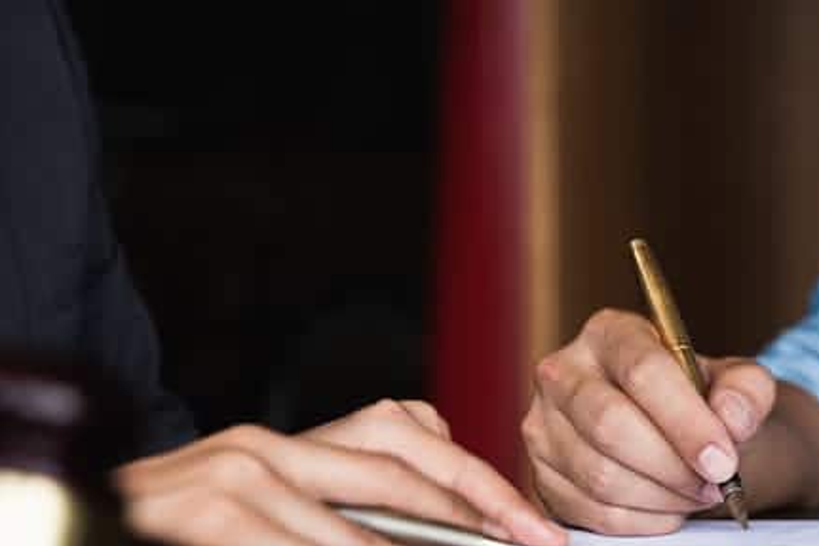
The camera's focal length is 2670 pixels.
Of the silver pen at pixel column 434, row 535 and the gold pen at pixel column 679, row 351, the one farther from the camera is the gold pen.
In the real scene, the gold pen at pixel column 679, row 351 and the silver pen at pixel column 434, row 535 are separated by 20.7 cm, point to point.
